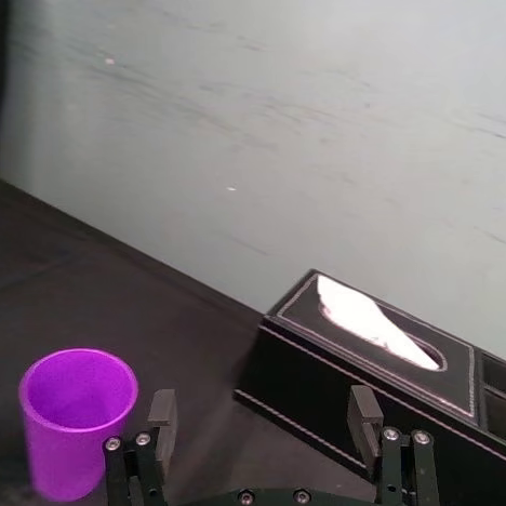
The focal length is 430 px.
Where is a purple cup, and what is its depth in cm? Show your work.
Pixel: (79, 418)
Endpoints: (73, 349), (92, 490)
Size in pixels = √((92 - 73)² + (490 - 349)²) = 142 px
Physical size ≈ 9.2 cm
Depth = focal length · physical size / size in pixels = 430 · 9.2 / 142 = 27.9 cm
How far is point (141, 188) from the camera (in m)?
0.878
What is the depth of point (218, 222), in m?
0.821
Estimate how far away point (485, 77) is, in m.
0.563
